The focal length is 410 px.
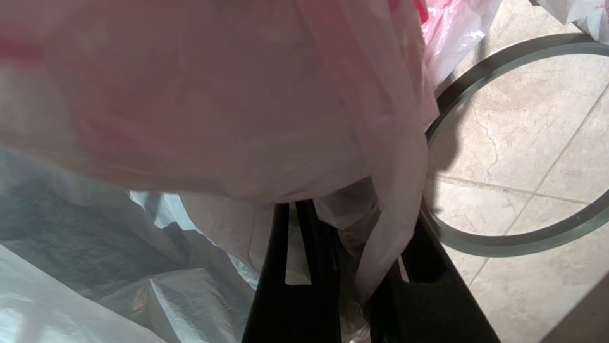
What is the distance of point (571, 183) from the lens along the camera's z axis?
0.430 metres

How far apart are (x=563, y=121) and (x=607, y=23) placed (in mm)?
118

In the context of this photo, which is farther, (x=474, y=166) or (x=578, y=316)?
(x=578, y=316)

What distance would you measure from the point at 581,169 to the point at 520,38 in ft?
0.573

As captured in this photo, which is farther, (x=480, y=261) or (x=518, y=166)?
(x=480, y=261)

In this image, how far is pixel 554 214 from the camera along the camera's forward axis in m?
0.455

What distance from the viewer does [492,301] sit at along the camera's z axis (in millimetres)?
546

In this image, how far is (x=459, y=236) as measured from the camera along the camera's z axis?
0.462m

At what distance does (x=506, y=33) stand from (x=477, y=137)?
99 millimetres

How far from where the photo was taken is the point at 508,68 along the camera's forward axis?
342 millimetres

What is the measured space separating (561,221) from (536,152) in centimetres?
11.5

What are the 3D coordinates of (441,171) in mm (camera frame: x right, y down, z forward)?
(138, 0, 412)

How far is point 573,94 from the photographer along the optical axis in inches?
14.44

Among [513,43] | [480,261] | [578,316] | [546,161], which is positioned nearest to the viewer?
[513,43]

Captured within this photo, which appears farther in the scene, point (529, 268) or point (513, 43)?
point (529, 268)

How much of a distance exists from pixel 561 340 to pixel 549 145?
1.252 feet

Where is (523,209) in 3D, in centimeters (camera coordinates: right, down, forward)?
(24.3, 4.3, 44.9)

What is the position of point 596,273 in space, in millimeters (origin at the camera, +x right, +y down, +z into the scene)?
(377, 131, 519)

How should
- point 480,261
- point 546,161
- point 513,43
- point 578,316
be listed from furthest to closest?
point 578,316 → point 480,261 → point 546,161 → point 513,43

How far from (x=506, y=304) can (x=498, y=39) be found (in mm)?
379

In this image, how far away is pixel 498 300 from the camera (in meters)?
0.544

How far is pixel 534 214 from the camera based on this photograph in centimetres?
45.4

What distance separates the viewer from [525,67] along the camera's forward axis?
349 mm
